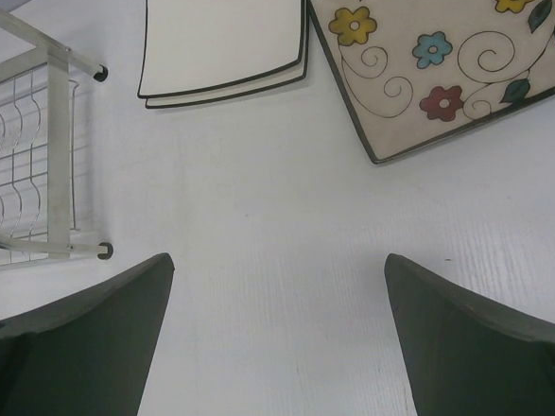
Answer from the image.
How far does point (159,85) lie from the point of view of this shot in cm?
46.1
How far does point (420,208) lie from the point of view of this shot in cm?
35.1
How far does point (496,26) lie from the point of view of this shot in cm?
33.9
How far does point (435,206) lie from the point of view of this shot in cm?
34.6
How far does point (233,157) lie from the point of view of this shot in cm?
43.8
How far does point (54,3) lie from the point of view of this shot in cm?
61.2
Please compute the straight-line distance between point (420,208) and point (54,3). (Unit: cm)
66.0
